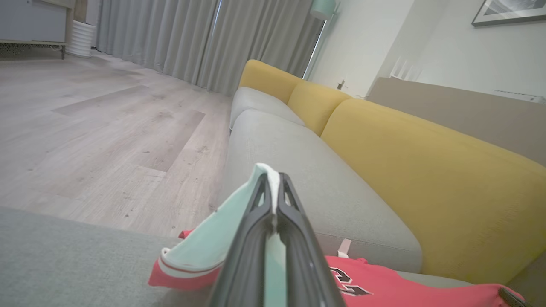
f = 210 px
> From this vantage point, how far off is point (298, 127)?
about 1.34 m
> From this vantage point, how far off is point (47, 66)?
about 1.64 m
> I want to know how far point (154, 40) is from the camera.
about 2.96 m
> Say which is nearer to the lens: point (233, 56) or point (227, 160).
point (227, 160)
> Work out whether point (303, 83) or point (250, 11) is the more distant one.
point (250, 11)
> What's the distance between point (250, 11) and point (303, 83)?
about 1.59 m
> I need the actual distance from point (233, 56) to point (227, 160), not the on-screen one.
about 2.83 m
